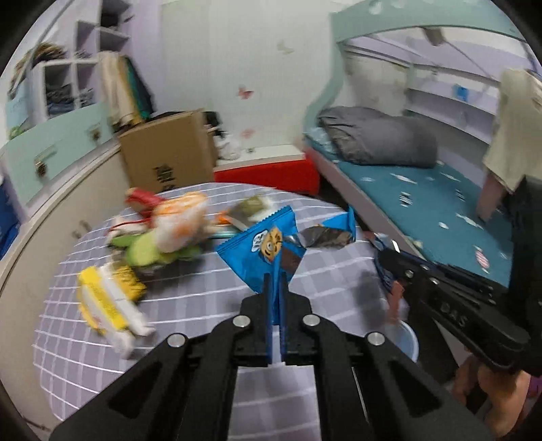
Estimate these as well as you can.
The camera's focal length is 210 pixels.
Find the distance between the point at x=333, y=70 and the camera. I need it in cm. approx. 134.3 cm
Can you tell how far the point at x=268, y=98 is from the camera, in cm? approx. 145.0 cm
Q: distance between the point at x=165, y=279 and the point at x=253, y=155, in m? approx. 1.428 m
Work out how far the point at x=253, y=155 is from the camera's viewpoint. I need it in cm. approx. 153.5 cm
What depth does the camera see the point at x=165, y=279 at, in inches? approx. 9.8 in
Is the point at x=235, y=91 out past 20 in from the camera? yep
